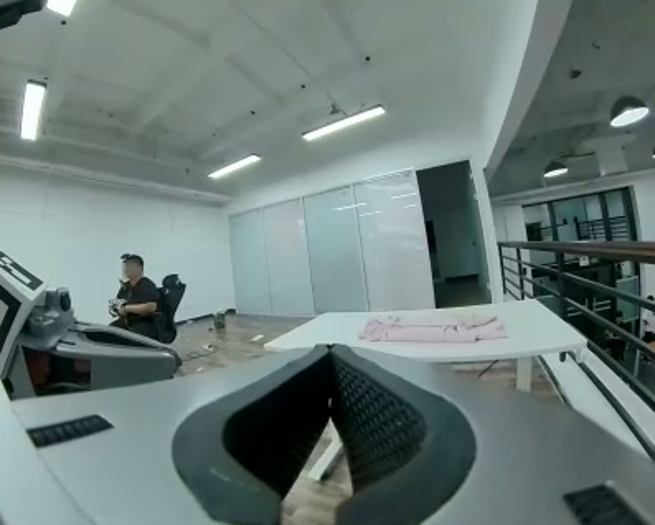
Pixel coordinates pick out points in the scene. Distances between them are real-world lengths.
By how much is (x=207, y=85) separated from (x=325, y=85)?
1685 mm

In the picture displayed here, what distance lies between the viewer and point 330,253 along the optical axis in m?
3.745

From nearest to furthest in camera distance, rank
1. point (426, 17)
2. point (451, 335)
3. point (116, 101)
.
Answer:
point (451, 335)
point (426, 17)
point (116, 101)

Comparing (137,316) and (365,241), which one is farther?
(365,241)

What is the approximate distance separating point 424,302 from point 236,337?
253.7cm

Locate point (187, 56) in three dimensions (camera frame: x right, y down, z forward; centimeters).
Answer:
(-176.3, -245.3, 218.4)

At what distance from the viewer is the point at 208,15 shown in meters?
1.706

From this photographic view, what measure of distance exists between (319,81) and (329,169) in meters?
1.273

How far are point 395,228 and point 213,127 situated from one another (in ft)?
11.428

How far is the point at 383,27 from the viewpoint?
1.993 meters

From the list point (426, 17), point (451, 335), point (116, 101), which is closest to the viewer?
point (451, 335)

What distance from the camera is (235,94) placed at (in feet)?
9.775

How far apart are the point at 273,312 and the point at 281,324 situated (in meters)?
1.077

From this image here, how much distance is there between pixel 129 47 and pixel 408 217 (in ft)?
13.723

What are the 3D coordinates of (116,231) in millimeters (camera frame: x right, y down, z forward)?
(-3885, -444, 3755)

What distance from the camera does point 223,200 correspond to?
442.1cm

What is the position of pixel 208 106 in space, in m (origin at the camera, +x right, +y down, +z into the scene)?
(-1.856, -2.338, 3.132)

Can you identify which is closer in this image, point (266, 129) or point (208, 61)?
point (208, 61)

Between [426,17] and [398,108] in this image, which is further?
[398,108]

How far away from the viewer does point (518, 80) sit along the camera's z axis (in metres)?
1.158

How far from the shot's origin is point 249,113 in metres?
3.447

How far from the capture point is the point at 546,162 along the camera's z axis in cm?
387.6

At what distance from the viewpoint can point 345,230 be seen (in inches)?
140.85
